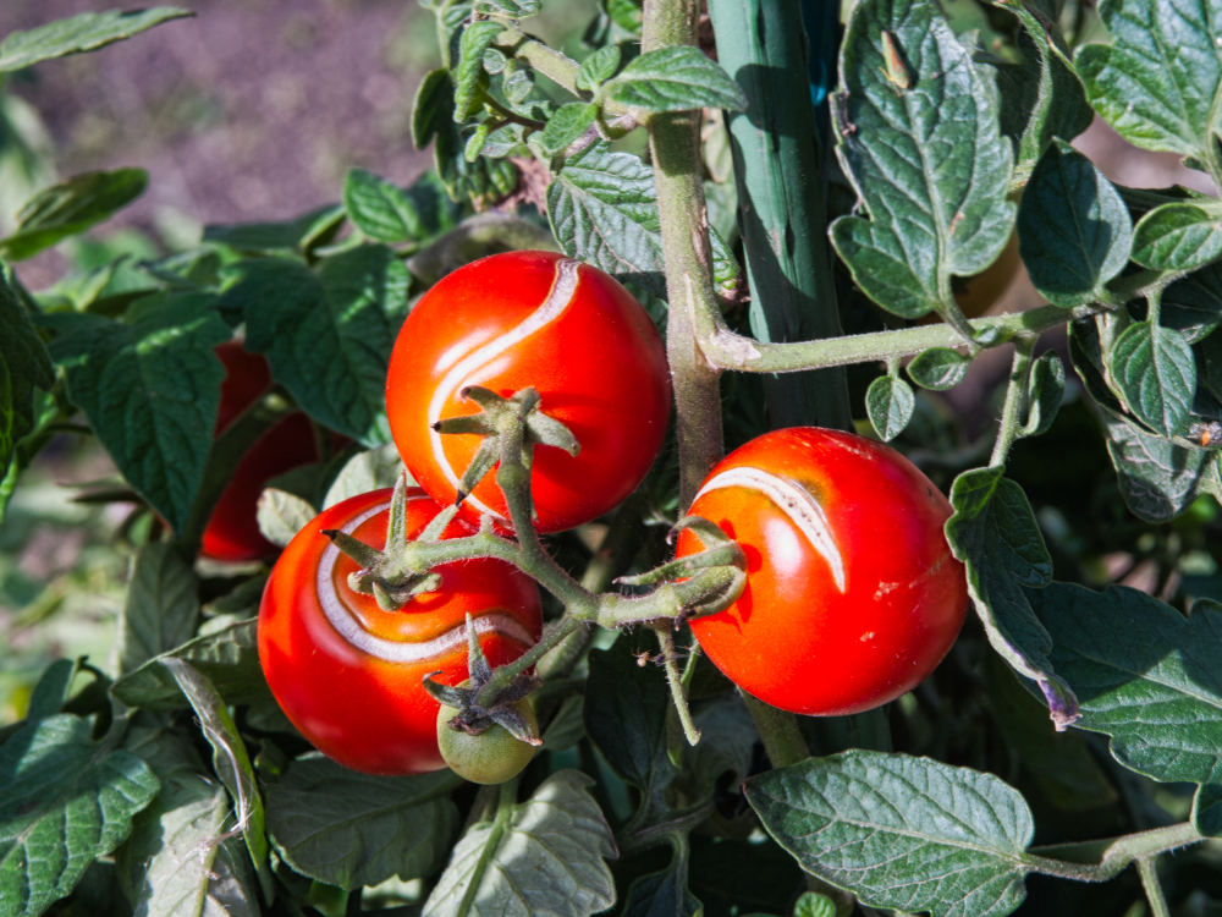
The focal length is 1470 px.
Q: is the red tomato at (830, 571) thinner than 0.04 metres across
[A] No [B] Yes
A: [A]
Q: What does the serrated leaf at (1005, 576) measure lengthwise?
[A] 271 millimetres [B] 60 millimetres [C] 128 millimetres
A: [B]
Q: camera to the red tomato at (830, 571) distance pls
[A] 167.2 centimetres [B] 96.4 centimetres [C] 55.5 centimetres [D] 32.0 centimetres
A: [D]
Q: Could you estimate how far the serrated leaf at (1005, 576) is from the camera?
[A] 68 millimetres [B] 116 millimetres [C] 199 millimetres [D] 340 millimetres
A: [D]
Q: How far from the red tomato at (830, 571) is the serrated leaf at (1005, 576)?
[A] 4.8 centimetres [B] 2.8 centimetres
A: [A]
